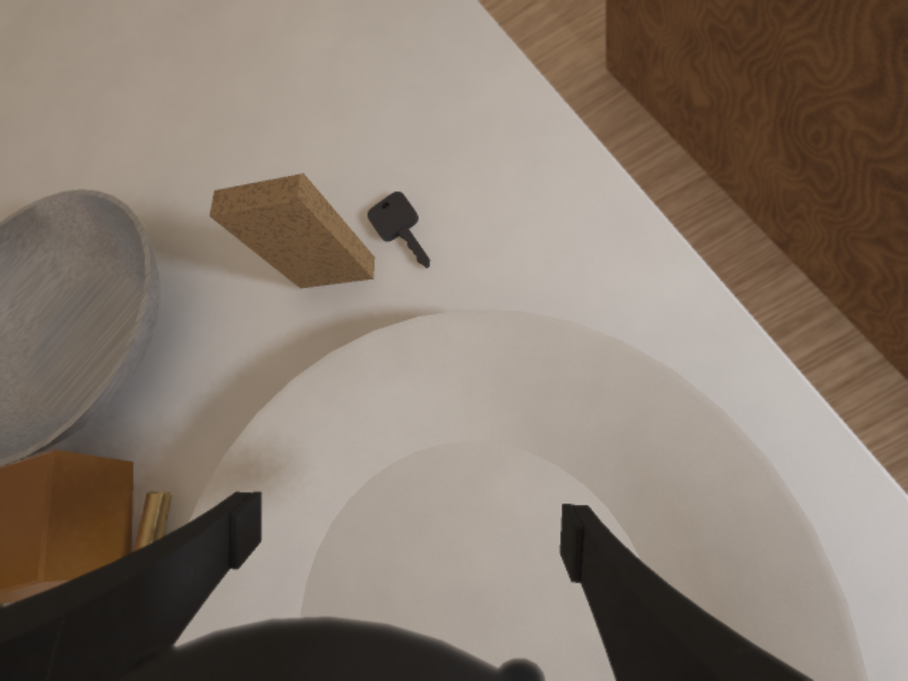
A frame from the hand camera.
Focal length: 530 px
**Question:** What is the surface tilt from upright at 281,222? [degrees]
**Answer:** 0

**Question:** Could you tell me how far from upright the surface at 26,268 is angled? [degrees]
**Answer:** 43

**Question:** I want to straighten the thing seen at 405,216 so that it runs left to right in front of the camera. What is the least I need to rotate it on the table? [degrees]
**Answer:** 59

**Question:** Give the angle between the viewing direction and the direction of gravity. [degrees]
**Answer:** 25

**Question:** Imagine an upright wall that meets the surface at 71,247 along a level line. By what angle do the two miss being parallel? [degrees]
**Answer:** 47

